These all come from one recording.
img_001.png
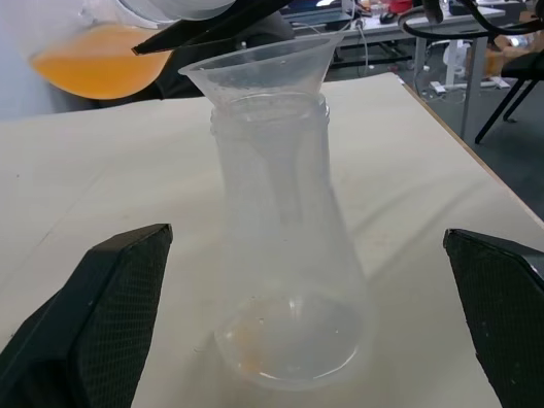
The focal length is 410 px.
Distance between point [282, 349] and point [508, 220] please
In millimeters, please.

About 201 millimetres apart.

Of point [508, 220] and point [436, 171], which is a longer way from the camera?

Point [436, 171] is more distant.

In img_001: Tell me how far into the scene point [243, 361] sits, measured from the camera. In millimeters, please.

I'd estimate 209 millimetres.

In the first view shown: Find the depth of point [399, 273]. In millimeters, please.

The depth is 256 millimetres.

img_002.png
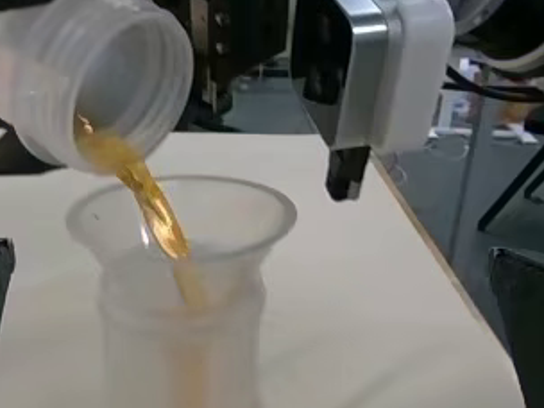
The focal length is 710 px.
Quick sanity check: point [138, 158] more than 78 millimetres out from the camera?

Yes

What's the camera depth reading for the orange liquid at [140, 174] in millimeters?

Roughly 188 millimetres.

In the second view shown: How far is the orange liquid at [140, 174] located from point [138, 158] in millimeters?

Around 6 millimetres, point to point.

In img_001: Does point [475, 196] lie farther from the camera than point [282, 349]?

Yes

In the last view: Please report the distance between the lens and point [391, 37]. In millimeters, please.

Its depth is about 158 millimetres.

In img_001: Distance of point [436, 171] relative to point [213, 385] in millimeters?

It's about 285 millimetres.

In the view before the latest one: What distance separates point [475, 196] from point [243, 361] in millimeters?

Around 237 millimetres, point to point.

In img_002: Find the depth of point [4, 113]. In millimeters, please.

Roughly 172 millimetres.

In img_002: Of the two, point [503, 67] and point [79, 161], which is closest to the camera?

Point [79, 161] is the nearer one.

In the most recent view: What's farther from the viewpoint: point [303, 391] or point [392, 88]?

Looks like point [303, 391].

